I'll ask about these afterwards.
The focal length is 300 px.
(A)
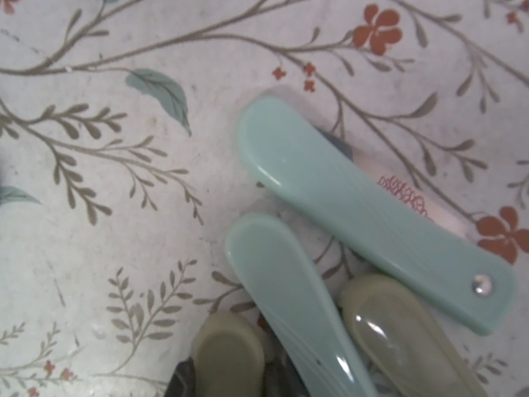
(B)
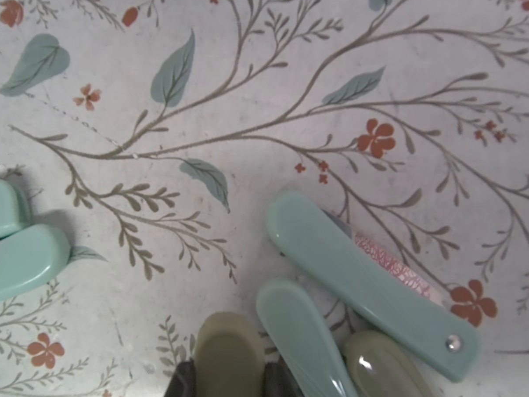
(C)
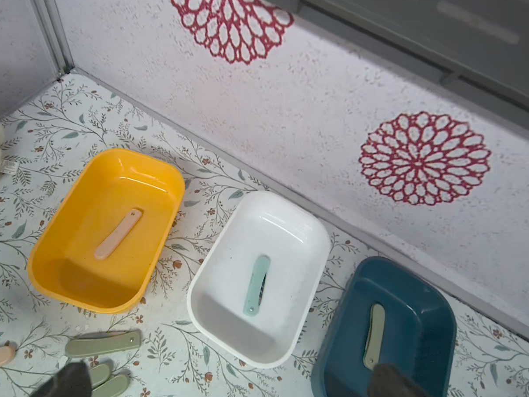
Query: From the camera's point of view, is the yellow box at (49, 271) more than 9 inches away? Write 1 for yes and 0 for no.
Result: 1
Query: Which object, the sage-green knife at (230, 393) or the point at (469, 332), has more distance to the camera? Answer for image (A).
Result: Probably the point at (469, 332).
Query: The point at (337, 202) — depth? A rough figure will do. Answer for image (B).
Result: It's about 5 inches away.
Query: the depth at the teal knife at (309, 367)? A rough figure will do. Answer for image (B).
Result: Roughly 5 inches from the viewpoint.
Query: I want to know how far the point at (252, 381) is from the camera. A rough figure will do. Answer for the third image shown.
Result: The camera is 17 inches from the point at (252, 381).
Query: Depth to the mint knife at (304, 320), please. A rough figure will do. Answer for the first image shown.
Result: The camera is 4 inches from the mint knife at (304, 320).
